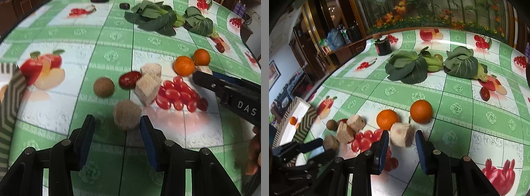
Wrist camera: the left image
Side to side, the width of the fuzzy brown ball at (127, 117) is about 3 cm.
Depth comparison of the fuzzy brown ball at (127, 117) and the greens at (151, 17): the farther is the greens.
